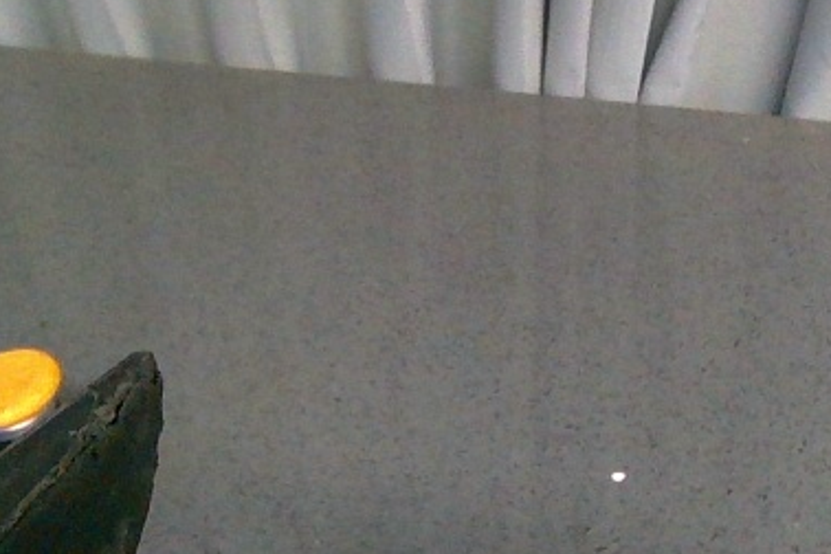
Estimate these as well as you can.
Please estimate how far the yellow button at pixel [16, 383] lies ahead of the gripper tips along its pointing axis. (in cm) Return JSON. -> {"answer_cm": 16.7}
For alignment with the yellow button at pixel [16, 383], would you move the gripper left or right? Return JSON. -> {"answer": "left"}
